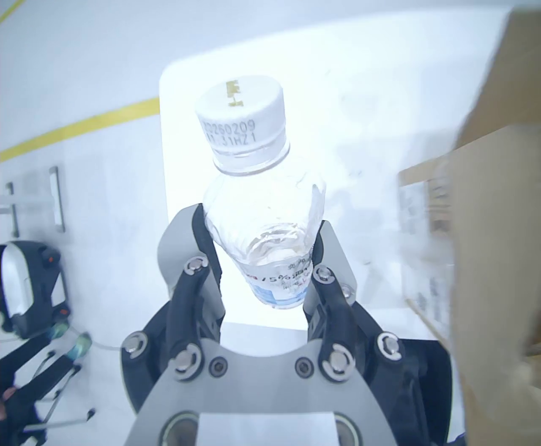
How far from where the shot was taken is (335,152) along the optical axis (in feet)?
1.201

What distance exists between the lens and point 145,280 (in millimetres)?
1296

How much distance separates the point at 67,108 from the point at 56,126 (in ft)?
0.544

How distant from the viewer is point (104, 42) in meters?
1.167

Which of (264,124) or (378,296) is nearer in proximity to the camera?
(264,124)

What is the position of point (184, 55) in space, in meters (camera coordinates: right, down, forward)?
(-0.427, -0.928, 1.054)

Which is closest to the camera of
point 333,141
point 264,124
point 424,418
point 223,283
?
point 264,124

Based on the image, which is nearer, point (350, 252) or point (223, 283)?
point (350, 252)

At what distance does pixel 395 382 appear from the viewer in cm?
6.1

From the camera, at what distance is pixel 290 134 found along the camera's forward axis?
38.2 cm

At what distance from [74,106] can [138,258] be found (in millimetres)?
1139

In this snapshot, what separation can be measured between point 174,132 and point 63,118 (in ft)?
5.225

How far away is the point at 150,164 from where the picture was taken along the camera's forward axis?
1.195 meters

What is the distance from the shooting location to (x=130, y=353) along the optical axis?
0.065 m

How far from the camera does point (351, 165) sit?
0.361 meters

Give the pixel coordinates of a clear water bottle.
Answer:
(253, 189)

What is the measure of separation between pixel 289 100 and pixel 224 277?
387mm

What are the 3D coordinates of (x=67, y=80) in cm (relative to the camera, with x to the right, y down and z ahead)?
(-136.7, -100.6, 127.1)
